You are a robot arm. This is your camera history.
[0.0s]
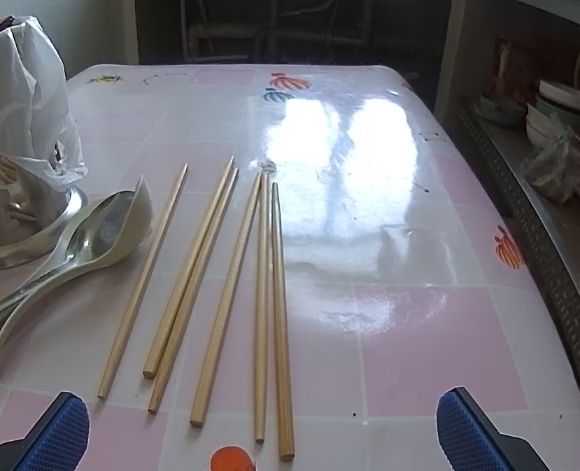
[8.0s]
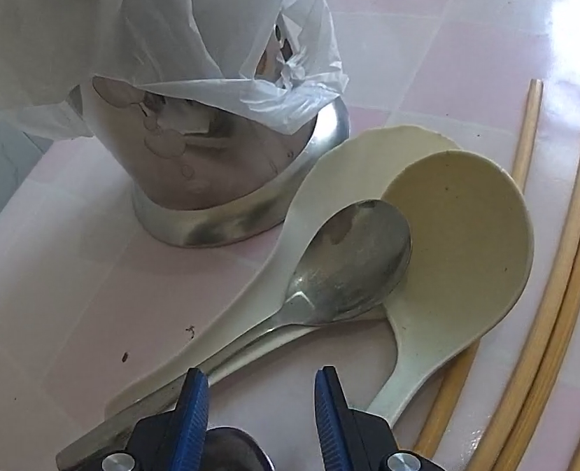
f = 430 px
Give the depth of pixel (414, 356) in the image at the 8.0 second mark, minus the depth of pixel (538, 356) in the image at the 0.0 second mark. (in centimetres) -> -10.6
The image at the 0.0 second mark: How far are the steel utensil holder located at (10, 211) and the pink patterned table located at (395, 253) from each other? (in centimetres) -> 27.7
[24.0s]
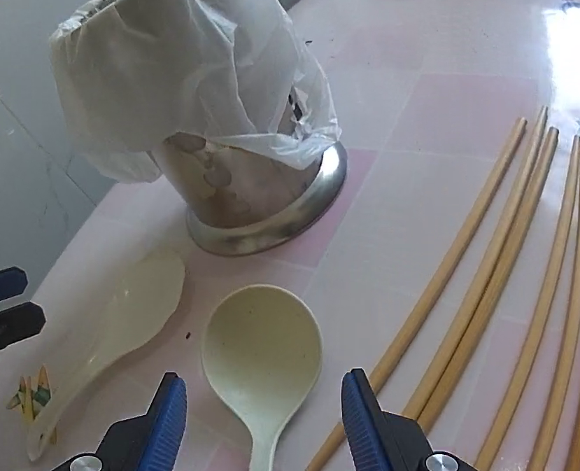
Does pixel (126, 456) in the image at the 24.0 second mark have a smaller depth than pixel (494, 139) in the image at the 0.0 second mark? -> Yes.
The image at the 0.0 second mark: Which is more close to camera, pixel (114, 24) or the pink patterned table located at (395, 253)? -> pink patterned table located at (395, 253)
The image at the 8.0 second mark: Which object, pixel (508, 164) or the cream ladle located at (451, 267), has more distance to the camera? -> pixel (508, 164)
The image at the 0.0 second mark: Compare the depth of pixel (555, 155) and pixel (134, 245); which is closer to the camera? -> pixel (134, 245)
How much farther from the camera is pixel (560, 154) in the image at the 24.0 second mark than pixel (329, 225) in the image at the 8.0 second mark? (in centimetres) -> 7.1
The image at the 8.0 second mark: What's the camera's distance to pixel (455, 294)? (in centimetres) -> 12.2
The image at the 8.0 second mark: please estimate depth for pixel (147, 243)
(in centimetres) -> 20.1
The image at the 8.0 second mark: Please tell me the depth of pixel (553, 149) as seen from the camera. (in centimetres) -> 16.0
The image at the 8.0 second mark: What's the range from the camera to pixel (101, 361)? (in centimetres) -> 17.0
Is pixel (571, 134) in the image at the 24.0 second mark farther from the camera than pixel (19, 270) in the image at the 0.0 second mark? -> No.
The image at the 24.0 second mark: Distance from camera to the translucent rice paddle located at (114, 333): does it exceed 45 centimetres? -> No.
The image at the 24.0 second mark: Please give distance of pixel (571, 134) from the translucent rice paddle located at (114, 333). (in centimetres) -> 32.0
